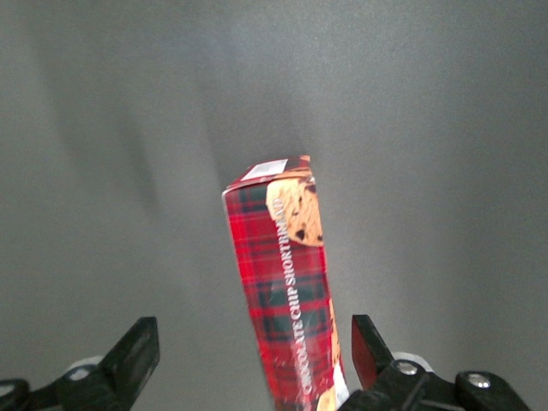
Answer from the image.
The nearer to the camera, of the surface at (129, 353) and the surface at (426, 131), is the surface at (129, 353).
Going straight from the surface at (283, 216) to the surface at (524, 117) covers 181 mm.
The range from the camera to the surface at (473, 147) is 213 mm.
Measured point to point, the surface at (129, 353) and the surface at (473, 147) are 224 mm apart.
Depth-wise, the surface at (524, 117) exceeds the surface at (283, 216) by 72 mm.
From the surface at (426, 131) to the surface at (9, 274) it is 303 mm.
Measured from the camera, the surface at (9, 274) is 236 mm away.
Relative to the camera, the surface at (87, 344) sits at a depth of 247 mm.
